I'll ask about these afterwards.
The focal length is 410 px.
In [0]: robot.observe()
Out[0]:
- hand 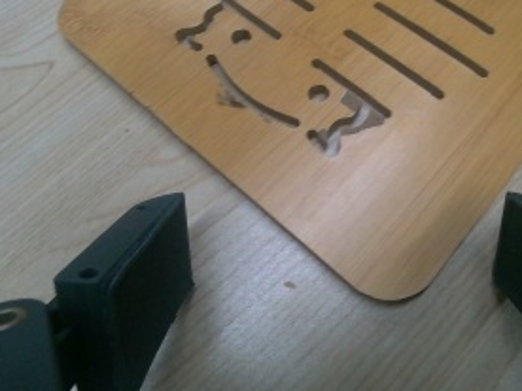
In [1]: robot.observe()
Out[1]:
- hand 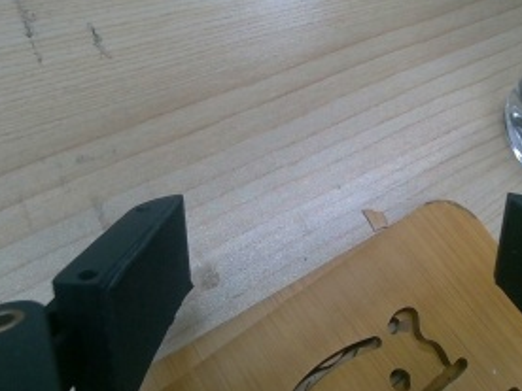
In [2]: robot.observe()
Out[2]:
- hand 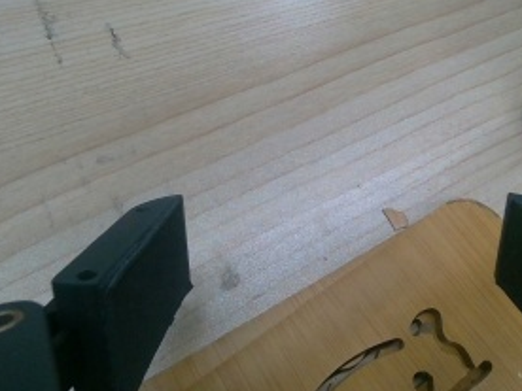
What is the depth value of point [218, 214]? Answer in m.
0.133 metres
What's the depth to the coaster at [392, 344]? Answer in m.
0.112 metres
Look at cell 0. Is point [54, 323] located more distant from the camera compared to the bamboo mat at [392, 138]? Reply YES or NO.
NO
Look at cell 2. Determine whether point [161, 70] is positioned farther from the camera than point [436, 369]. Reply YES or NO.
YES
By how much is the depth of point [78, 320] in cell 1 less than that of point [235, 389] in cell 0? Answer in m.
0.029 metres
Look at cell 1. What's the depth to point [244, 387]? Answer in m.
0.107 metres
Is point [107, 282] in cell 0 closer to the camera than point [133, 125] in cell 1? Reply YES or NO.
YES
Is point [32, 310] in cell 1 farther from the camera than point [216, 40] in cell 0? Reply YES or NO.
NO
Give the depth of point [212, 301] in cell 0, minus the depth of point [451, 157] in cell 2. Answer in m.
-0.046 metres
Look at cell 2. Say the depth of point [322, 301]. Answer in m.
0.116 metres
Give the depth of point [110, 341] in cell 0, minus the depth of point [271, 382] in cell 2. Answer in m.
-0.042 metres
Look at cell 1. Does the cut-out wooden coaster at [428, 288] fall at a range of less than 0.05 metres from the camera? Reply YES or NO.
NO
